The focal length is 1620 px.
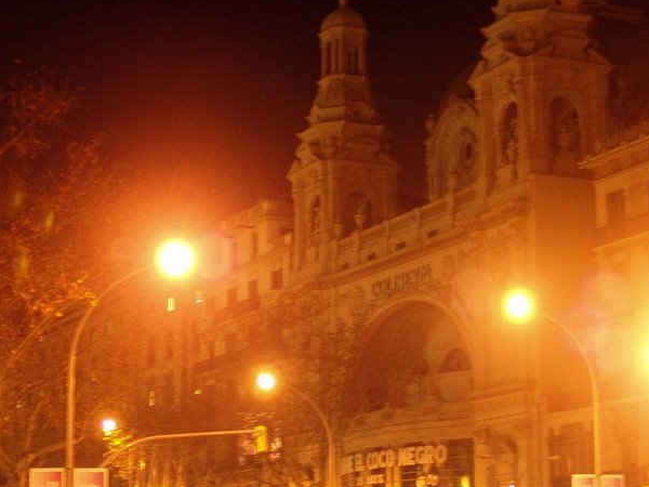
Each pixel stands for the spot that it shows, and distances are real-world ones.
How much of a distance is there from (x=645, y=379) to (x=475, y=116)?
784 inches

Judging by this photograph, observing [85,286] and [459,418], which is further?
[459,418]

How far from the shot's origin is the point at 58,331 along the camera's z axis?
44.3 metres

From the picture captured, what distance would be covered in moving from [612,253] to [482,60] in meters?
13.7

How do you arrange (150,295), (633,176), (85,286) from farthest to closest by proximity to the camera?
1. (633,176)
2. (150,295)
3. (85,286)

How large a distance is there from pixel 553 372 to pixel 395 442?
11.8 m

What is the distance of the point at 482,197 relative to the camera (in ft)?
239

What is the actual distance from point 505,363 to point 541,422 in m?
3.47

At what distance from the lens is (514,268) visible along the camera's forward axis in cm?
7014

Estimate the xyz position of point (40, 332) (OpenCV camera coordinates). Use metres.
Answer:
(-6.68, 2.10, 38.28)

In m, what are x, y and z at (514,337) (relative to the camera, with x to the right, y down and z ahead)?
(8.31, 4.09, 70.74)

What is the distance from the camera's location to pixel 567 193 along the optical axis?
7049 centimetres

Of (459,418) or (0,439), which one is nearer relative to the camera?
(0,439)

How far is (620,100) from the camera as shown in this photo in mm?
73111

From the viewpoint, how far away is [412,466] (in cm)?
7740

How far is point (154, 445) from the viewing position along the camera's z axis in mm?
76030

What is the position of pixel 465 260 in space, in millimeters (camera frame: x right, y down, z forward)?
(6478, 768, 74315)

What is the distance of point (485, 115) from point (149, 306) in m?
25.8

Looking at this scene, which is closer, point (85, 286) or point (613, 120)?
point (85, 286)

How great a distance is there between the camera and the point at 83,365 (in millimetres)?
48628

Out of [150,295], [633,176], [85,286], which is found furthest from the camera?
[633,176]

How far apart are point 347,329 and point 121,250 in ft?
135

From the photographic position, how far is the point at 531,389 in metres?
69.3
